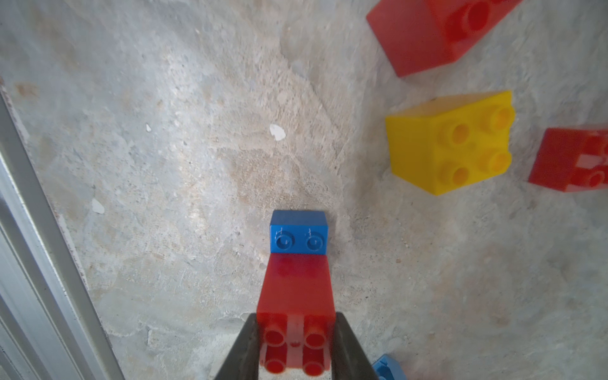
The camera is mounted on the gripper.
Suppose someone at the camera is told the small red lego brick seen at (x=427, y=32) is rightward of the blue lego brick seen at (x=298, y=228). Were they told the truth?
Yes.
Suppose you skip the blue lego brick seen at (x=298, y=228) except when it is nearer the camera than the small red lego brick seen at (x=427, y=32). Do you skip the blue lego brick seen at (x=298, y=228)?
Yes.
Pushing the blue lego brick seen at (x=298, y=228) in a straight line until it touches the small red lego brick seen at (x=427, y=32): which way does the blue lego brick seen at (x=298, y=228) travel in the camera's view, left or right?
Right.
